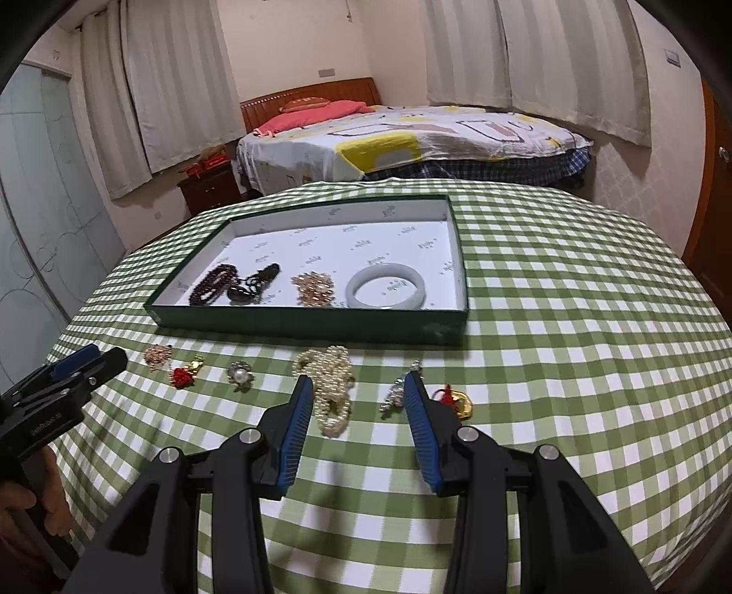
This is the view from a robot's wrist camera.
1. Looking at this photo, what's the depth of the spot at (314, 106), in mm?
~1755 millimetres.
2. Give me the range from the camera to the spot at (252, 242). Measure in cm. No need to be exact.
~37 centimetres.
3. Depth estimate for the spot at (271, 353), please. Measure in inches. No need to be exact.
~8 inches.
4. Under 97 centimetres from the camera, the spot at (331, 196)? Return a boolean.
True
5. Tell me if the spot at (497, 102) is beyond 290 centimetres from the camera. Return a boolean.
False
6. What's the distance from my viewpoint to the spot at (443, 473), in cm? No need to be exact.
~6 centimetres.
